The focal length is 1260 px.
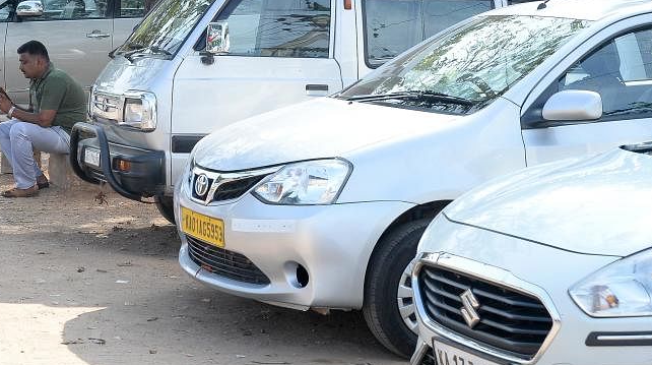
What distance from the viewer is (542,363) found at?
403 cm

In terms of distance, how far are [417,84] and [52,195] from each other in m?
4.88

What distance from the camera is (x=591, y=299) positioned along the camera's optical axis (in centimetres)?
394

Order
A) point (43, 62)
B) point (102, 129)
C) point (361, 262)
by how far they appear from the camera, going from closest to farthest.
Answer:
point (361, 262) → point (102, 129) → point (43, 62)

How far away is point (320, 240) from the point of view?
5.74 m

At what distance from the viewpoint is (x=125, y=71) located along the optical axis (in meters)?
8.61

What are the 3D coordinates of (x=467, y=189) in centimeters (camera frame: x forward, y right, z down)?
(597, 66, 3)

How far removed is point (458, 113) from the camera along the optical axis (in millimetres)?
6132

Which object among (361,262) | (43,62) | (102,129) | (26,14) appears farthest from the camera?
(26,14)

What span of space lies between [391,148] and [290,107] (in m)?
1.19

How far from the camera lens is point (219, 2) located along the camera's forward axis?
8284 mm

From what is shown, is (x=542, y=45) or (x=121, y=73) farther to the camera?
(x=121, y=73)

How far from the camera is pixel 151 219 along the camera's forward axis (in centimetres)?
973

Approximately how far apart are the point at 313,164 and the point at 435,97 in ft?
2.78

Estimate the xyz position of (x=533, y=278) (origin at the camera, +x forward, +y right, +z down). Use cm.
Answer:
(409, 66, 30)

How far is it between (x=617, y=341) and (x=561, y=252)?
0.38 metres

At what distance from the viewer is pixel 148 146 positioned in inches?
321

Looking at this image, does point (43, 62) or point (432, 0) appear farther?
point (43, 62)

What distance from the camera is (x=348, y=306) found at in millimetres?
5905

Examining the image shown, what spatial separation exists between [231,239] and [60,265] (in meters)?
2.34

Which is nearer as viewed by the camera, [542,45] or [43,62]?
[542,45]

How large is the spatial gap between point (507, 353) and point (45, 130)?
6791 mm

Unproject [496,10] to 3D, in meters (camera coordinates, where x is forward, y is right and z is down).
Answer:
(7.08, 0.95, -0.96)
